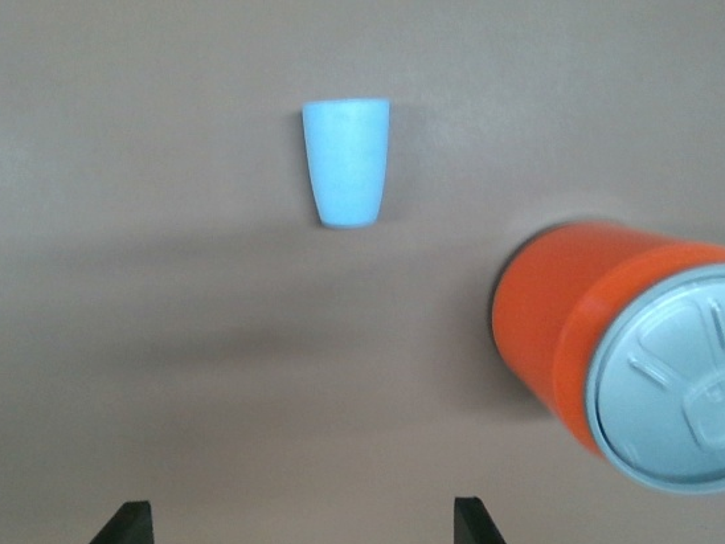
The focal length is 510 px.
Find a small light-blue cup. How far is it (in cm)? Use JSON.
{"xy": [344, 129], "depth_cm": 41.5}
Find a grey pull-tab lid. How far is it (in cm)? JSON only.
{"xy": [671, 396], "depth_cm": 34.4}
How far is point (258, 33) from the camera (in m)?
0.46
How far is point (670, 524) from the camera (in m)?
0.61
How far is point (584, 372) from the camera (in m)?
0.35
